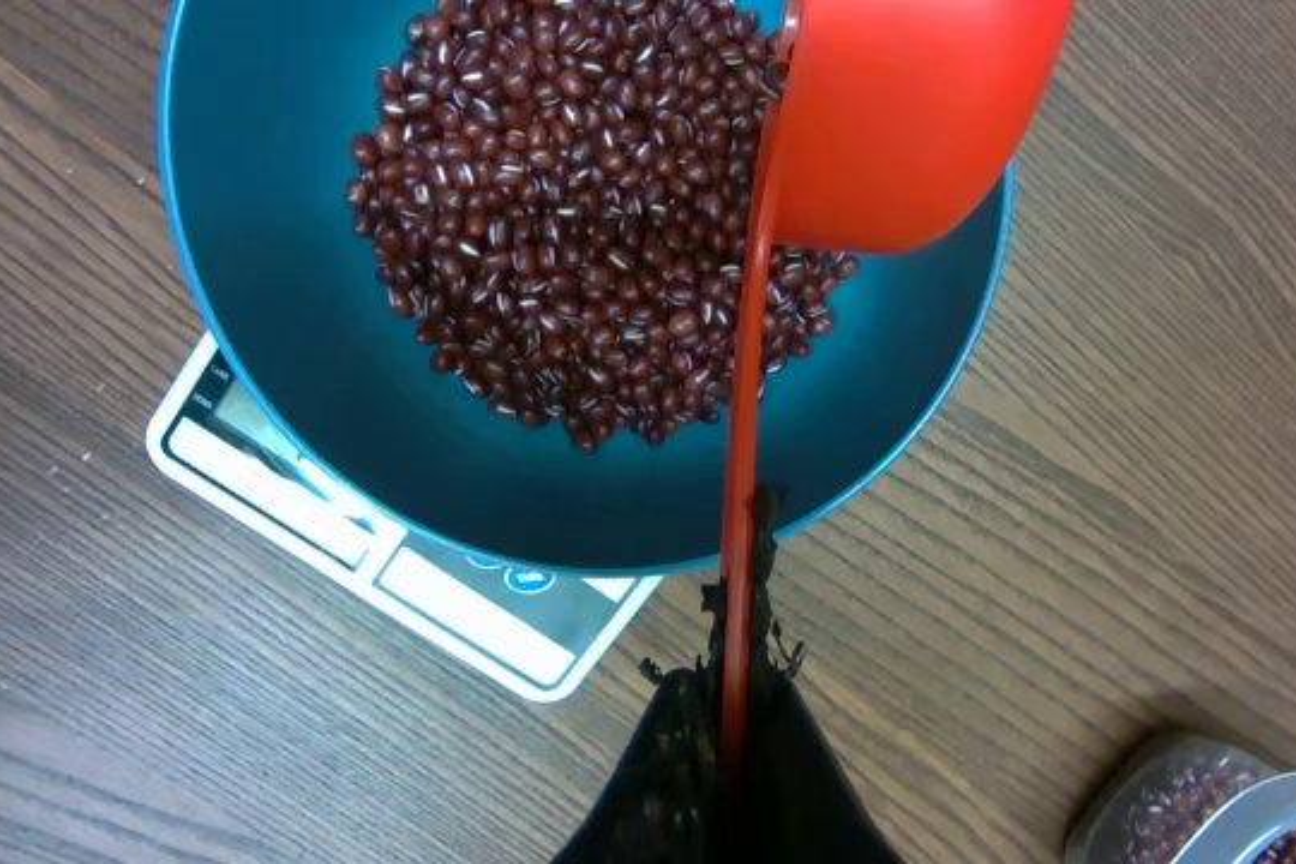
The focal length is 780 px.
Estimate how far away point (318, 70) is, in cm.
17.5
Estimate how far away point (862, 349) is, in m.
0.203
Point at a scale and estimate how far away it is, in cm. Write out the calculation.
Pixel: (529, 625)
Edge pixels: (162, 405), (608, 645)
Apparent size = √((608 - 162)² + (645 - 405)²) = 506 px
True size ≈ 15.2 cm
Depth = focal length × true size / apparent size = 780 × 15.2 / 506 = 23.4 cm
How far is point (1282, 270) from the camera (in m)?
0.287
